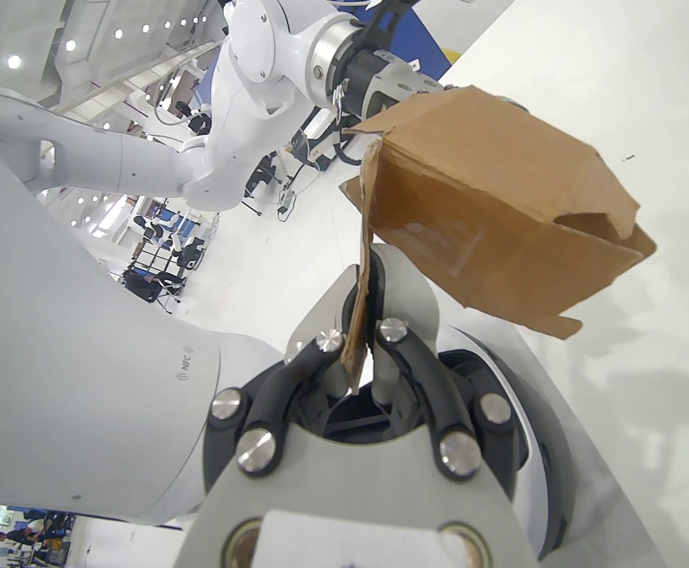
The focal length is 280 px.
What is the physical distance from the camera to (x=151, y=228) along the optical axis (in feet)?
16.373

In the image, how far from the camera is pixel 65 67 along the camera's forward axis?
4042 millimetres

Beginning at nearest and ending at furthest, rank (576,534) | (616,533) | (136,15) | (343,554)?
(343,554) < (616,533) < (576,534) < (136,15)

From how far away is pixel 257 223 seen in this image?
3534mm

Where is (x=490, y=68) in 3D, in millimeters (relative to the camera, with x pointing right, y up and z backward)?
(282, 415, -482)

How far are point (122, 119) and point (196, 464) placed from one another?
7798 millimetres

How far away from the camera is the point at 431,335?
0.091 m

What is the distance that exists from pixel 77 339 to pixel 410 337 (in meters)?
0.286

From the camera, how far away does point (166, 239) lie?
17.259 ft

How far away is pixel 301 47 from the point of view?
223 mm

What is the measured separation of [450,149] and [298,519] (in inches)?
4.97

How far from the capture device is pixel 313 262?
2105mm

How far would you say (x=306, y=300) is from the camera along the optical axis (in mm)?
1971

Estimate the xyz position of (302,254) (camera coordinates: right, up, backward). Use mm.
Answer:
(-325, 251, -2287)

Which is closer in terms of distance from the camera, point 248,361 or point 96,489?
point 96,489

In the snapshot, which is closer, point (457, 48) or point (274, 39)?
point (274, 39)

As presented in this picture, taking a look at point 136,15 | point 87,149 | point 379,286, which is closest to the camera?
point 379,286

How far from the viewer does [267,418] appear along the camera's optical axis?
0.217ft

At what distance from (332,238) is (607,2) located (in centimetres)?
177.4

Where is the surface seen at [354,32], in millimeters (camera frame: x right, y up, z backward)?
(9, 208, -208)

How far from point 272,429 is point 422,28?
1792 mm

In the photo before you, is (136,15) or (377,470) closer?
(377,470)

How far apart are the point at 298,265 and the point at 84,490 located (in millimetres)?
2066
